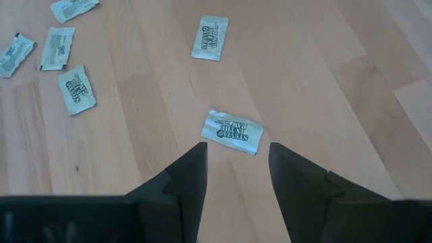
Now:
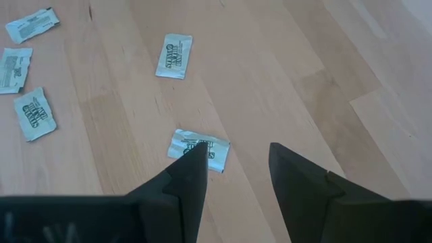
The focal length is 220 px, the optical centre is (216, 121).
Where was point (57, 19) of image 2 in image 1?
[98, 0]
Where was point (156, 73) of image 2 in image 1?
[192, 55]
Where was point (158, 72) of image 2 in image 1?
[194, 53]
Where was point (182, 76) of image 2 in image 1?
[217, 58]
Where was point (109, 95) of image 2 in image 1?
[145, 74]
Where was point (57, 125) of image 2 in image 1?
[96, 101]
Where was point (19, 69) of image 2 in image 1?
[62, 47]
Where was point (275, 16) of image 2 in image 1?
out of view
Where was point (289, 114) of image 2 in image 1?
[326, 100]
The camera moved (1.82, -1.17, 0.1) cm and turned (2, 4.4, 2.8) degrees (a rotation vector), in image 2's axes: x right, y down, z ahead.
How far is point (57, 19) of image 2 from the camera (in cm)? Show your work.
Match in image 1: (98, 0)
Lens distortion: small
With the camera's turn undone = (98, 0) rotated by (-2, -4.4, -2.8) degrees = (72, 11)
Disparity in x = 72 - 57 = 15 px
Pixels from centre = 72 - 216 = -144 px
Depth = (focal length × move right - pixels from centre × move ahead) / disparity = (220 × 1.82 - (-144) × 0.1) / 15 = (400.4 - (-14.4)) / 15 = 414.8 / 15 = 27.7 cm
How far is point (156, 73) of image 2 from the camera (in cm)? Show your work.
Match in image 1: (192, 55)
Lens distortion: small
With the camera's turn undone = (192, 55) rotated by (-2, -4.4, -2.8) degrees = (172, 64)
Disparity in x = 172 - 156 = 16 px
Pixels from centre = 172 - 216 = -44 px
Depth = (focal length × move right - pixels from centre × move ahead) / disparity = (220 × 1.82 - (-44) × 0.1) / 16 = (400.4 - (-4.4)) / 16 = 404.8 / 16 = 25.3 cm
